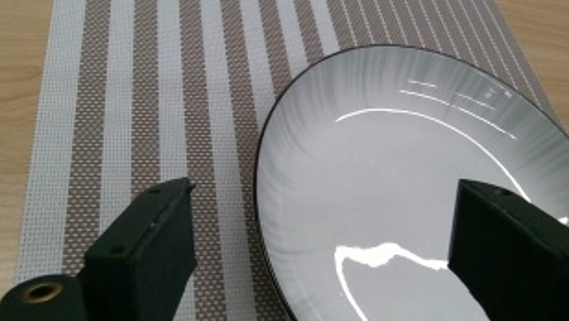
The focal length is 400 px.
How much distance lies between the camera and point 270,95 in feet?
0.674

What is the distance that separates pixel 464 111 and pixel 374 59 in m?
0.060

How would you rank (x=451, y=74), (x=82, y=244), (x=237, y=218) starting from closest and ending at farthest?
(x=82, y=244), (x=237, y=218), (x=451, y=74)

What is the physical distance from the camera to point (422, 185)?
7.96 inches

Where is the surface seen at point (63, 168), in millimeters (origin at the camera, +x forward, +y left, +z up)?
(157, 87, -3)

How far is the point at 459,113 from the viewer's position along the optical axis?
0.218m

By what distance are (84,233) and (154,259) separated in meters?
0.089

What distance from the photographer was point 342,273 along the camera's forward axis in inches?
6.57

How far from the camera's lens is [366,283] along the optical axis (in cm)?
16.8

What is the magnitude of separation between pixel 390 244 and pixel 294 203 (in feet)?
0.157

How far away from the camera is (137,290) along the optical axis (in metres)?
0.066

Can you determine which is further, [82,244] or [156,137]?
[156,137]

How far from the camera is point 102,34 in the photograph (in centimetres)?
19.5

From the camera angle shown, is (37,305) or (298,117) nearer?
(37,305)

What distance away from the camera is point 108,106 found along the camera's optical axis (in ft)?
0.579

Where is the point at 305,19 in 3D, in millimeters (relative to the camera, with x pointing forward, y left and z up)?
(242, -13, 83)
